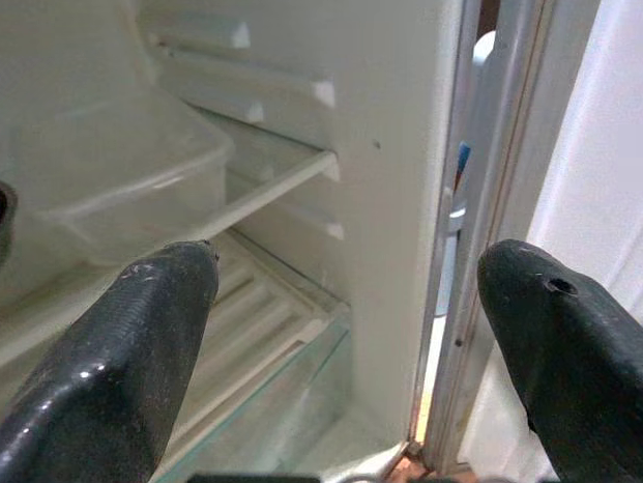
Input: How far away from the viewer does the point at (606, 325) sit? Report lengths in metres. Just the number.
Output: 0.064
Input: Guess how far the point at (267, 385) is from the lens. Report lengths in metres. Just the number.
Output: 0.403
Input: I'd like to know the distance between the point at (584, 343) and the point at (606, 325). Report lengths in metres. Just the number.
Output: 0.004
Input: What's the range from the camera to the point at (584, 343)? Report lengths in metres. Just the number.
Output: 0.065
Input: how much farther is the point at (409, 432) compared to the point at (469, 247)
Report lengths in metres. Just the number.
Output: 0.242
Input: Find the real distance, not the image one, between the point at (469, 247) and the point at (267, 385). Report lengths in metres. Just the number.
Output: 0.227
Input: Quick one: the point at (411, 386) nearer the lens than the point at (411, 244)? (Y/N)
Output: N
